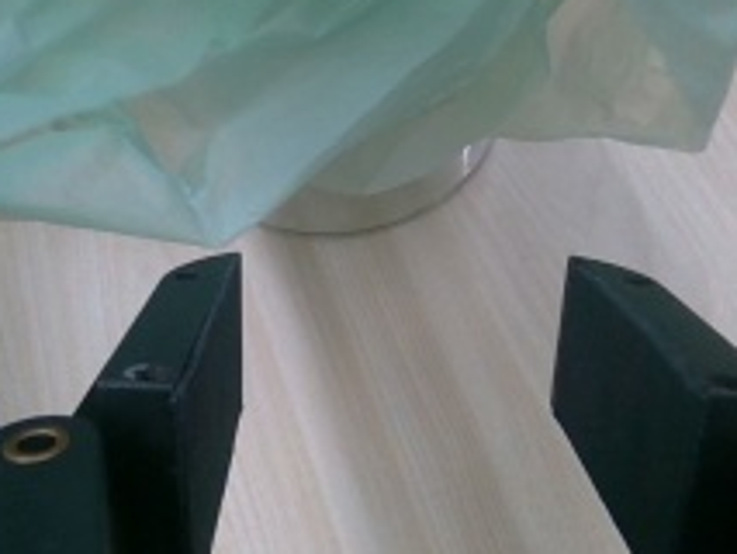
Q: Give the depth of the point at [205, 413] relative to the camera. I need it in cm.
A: I'd say 8.1cm.
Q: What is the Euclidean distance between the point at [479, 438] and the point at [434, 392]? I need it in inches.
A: Roughly 0.9in.
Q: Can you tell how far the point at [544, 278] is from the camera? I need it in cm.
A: Approximately 28.6cm.
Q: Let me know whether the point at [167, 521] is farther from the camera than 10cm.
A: no
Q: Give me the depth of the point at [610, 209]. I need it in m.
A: About 0.296m from the camera.
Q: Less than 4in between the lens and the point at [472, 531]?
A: no
